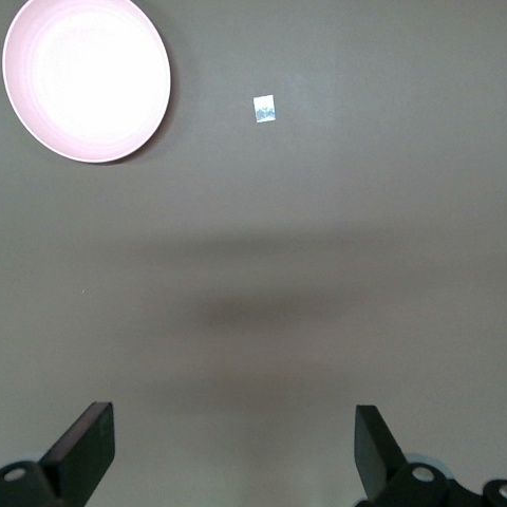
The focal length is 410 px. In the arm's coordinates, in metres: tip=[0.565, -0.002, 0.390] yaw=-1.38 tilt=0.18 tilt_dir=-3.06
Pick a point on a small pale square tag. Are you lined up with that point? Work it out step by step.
Small pale square tag: pixel (265, 107)
Going straight down, the gripper lands at: (259, 227)
Gap right in the image ≈ 0.009 m
Gap up in the image ≈ 0.152 m
Image right, in the arm's axes = (cos(yaw), sin(yaw)) = (cos(-1.38), sin(-1.38)) = (0.190, -0.982)
Image up, in the arm's axes = (-sin(yaw), cos(yaw)) = (0.982, 0.190)
Move = gap right · image right + gap up · image up = 0.009 · (0.190, -0.982) + 0.152 · (0.982, 0.190) = (0.151, 0.020) m
New position = tip + move = (0.565, -0.002) + (0.151, 0.020) = (0.716, 0.018) m
Length of the move = √(0.151² + 0.020²) = 0.152 m
Lined up (within 0.02 m)? 0.152 ≥ 0.02, so no
